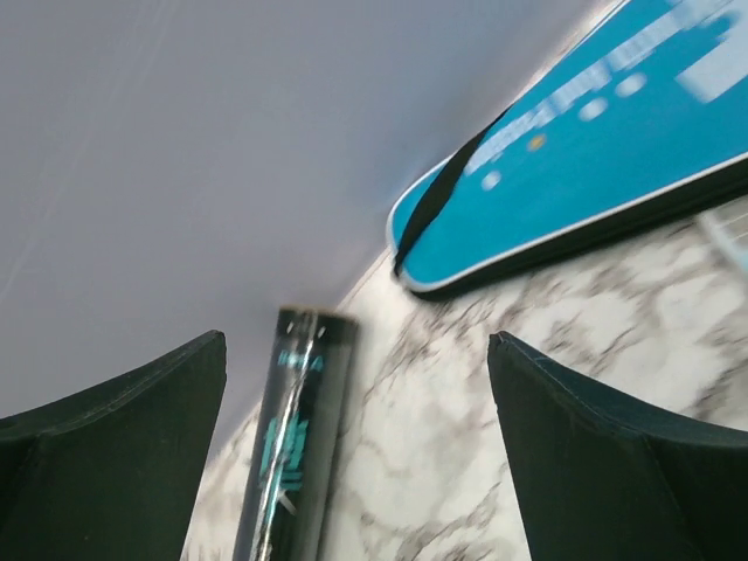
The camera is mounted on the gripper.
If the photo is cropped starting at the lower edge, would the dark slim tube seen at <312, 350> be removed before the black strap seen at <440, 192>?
Yes.

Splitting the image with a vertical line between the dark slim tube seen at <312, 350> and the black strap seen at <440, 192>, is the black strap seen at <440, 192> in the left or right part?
Right.

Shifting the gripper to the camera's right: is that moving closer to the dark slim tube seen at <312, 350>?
No.

